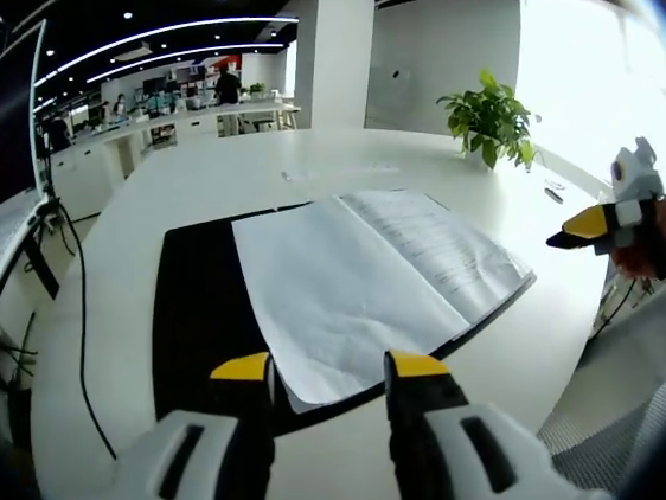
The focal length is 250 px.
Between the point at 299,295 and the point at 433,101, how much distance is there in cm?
309.0

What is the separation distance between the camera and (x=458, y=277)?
0.274m

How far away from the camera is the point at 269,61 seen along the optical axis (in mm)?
5225

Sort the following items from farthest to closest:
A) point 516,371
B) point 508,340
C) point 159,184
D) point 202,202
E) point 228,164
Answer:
point 228,164 → point 159,184 → point 202,202 → point 508,340 → point 516,371

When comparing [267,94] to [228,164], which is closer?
[228,164]

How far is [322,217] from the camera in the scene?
14.72 inches

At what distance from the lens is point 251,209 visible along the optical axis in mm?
399

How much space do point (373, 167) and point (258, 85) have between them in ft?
16.775

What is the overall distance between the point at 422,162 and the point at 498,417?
76.9cm

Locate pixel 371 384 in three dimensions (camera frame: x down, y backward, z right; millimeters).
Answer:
(108, -178, 31)

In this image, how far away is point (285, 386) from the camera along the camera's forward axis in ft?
0.568

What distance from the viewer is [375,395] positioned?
0.173 metres

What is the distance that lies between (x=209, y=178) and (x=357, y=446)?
1.867ft

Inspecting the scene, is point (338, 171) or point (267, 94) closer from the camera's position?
point (338, 171)

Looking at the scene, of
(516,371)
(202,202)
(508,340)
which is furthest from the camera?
(202,202)

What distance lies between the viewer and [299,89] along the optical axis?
8.564ft

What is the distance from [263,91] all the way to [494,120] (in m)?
4.777

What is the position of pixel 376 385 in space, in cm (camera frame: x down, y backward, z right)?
(11.0, -18.0, 3.6)

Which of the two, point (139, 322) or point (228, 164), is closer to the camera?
point (139, 322)

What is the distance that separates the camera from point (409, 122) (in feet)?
9.379

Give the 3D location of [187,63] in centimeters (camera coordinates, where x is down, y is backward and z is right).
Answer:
(-487.5, -432.0, -379.4)

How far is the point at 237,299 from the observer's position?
0.797 feet

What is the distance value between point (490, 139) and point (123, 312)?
999 mm
